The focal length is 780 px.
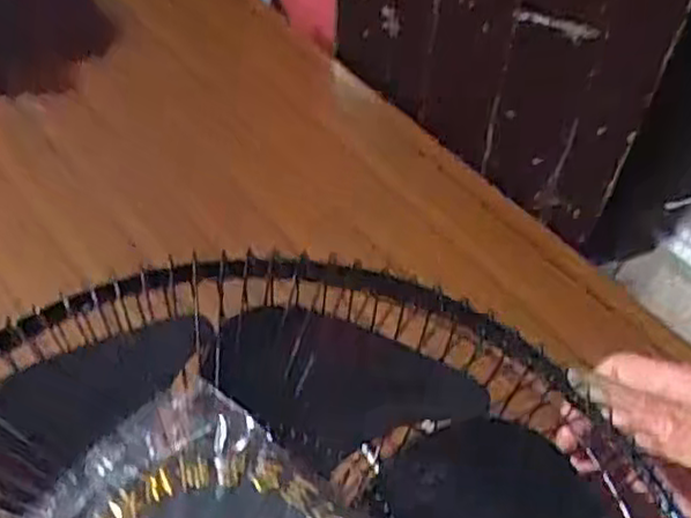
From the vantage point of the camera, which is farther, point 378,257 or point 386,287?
point 378,257

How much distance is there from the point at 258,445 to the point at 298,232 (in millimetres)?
429

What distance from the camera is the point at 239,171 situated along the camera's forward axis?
2.157 ft

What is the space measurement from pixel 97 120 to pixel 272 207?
0.186m

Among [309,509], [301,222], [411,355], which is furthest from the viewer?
[301,222]

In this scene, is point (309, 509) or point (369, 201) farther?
point (369, 201)

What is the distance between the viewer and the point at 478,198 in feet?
2.217

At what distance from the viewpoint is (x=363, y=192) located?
2.163 ft

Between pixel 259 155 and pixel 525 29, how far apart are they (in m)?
0.651

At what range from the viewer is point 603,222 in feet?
4.871

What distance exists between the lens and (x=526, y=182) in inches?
54.45

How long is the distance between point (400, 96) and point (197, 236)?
61.7 centimetres

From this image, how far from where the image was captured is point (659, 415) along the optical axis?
30.2 cm

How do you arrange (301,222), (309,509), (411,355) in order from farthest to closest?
(301,222), (411,355), (309,509)

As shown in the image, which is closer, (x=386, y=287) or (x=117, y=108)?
(x=386, y=287)

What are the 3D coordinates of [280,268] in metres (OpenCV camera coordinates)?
(-0.030, 0.005, 0.357)

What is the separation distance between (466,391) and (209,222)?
0.382 metres

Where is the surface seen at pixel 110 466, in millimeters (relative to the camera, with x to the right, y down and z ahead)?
(-74, 65, 236)

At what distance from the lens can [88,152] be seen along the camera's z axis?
0.682 m

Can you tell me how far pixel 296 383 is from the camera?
315 millimetres

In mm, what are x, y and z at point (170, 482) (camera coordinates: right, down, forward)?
(-54, 68, 231)

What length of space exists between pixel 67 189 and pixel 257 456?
1.612ft

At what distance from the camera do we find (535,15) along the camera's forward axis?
1166mm
